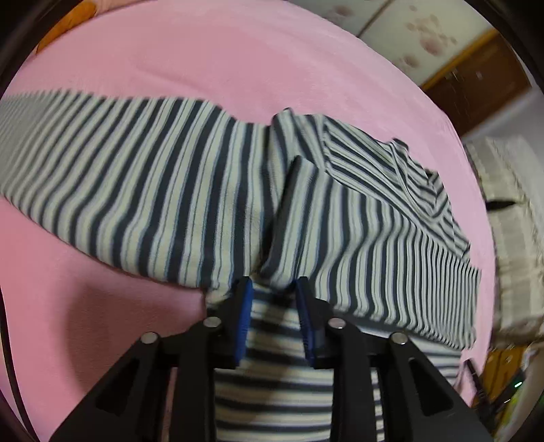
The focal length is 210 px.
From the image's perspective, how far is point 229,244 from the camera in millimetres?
124

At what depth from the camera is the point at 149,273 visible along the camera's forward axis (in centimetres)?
10.4

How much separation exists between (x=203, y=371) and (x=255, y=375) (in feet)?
0.239

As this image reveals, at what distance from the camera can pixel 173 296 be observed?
10.9 cm

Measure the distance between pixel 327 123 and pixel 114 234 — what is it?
21.2 centimetres

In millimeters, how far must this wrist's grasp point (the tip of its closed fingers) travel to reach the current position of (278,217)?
44

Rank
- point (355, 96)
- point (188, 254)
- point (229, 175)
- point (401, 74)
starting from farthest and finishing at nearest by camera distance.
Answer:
point (401, 74), point (355, 96), point (229, 175), point (188, 254)

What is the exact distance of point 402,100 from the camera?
0.439m

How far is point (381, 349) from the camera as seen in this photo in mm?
61

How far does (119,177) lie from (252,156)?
99 millimetres

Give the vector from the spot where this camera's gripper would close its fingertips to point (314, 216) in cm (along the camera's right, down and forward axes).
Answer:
(3.1, -4.5, 1.7)

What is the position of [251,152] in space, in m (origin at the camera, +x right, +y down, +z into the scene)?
(-0.015, -0.059, 0.150)

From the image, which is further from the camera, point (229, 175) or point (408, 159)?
point (408, 159)

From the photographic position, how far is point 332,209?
0.521 ft

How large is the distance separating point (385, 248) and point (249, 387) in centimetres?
15.9

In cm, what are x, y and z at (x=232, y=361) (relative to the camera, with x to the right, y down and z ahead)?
(-1.3, 4.4, 6.0)

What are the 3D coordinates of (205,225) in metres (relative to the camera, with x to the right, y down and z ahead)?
(-0.040, -0.003, 0.123)

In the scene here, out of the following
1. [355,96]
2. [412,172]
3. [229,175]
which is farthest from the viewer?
[355,96]

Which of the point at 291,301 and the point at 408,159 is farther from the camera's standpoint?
the point at 408,159

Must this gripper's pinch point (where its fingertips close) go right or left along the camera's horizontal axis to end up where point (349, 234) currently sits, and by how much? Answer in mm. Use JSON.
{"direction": "right", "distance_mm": 61}

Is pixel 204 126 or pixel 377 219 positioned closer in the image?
pixel 204 126

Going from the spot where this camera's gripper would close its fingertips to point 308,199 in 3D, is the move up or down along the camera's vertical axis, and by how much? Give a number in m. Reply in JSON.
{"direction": "up", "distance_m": 0.058}

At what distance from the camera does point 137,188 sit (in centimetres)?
11.6

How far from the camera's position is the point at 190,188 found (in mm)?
127

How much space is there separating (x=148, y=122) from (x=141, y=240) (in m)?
0.104

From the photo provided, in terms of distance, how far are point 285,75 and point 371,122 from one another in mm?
147

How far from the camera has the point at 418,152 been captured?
1.027 feet
